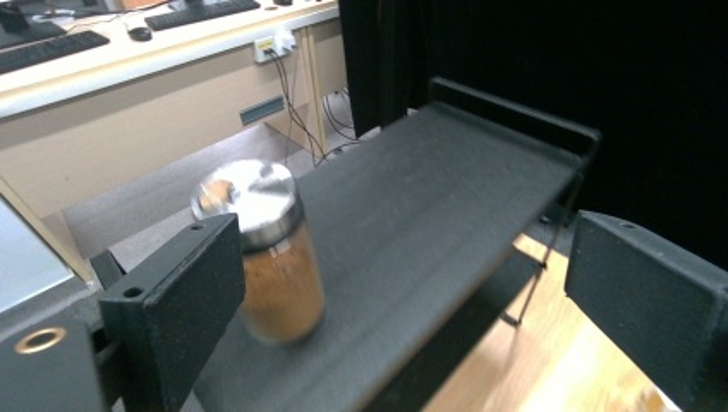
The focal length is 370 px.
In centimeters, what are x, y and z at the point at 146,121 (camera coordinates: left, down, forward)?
(82.3, -32.4, 140.2)

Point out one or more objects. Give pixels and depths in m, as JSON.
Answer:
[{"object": "wall socket", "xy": [277, 42], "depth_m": 1.579}, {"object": "jar", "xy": [266, 249], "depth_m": 0.215}, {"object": "shelf", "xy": [447, 196], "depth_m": 0.373}]

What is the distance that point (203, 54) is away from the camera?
142.7 centimetres

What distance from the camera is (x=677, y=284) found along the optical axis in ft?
0.225

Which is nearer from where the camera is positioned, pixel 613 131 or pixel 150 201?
pixel 613 131

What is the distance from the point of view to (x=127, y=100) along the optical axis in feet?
4.345

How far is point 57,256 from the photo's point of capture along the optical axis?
150.1 cm

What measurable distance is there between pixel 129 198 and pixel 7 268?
29.77 inches

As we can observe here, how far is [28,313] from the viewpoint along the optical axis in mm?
1488

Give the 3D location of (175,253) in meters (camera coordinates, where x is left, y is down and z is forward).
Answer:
(0.038, 0.009, 0.074)

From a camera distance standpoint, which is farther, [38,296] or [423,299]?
[38,296]

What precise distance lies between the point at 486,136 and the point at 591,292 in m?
0.388

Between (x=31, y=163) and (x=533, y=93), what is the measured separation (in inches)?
64.91

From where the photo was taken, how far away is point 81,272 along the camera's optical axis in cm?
161.1

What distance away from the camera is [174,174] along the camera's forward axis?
87.74 inches

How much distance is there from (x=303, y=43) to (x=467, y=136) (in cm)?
145.7

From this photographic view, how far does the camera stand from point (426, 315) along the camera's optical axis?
0.907ft

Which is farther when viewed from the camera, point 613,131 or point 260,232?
point 613,131
